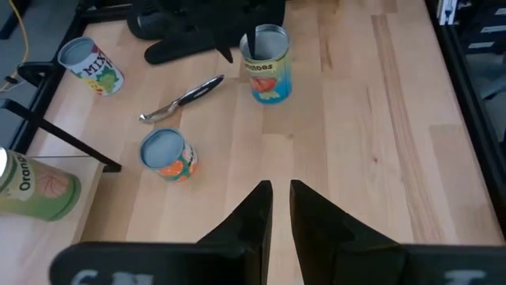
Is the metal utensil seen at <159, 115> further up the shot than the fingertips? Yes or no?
Yes
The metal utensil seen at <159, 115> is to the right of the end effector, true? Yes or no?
No
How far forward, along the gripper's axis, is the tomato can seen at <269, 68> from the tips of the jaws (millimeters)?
Around 261 mm
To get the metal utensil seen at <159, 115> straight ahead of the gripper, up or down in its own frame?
Down
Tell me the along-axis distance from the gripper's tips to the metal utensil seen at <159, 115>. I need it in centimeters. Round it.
Around 33 cm
